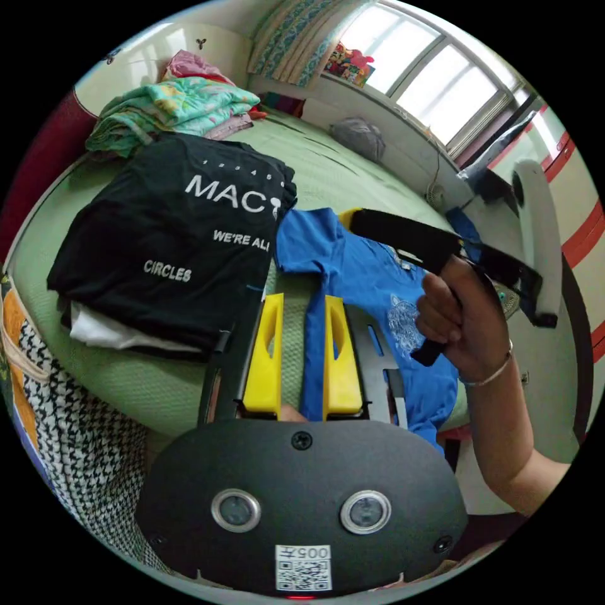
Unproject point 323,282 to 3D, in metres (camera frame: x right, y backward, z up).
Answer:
(0.031, -0.301, 0.042)

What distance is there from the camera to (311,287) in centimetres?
30.5

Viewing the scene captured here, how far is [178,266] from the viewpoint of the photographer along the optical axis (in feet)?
0.58

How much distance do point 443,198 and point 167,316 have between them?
2104 millimetres

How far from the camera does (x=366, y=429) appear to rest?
50 mm

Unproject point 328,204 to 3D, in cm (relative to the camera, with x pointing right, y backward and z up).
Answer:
(6.2, -42.9, 27.4)

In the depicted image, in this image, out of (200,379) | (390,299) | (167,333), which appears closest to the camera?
(167,333)

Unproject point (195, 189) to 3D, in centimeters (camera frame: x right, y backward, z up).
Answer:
(-15.7, -19.1, 16.7)

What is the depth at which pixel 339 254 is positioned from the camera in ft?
1.13

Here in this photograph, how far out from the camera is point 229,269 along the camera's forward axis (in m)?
0.21

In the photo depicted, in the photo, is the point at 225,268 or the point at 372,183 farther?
the point at 372,183

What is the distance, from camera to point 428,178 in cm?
113.7

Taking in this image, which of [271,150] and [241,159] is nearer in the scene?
[241,159]

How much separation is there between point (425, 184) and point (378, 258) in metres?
1.58

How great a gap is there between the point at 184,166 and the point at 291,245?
0.765ft

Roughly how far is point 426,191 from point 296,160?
1.46m

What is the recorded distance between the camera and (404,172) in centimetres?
117.0

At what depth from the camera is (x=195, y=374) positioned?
0.19 m

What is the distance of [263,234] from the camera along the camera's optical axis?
0.24m

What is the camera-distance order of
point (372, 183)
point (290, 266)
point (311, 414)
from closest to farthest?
point (311, 414), point (290, 266), point (372, 183)

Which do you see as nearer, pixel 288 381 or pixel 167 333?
pixel 167 333

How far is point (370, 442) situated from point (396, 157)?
1.83 meters

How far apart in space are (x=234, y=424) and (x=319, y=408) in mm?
225
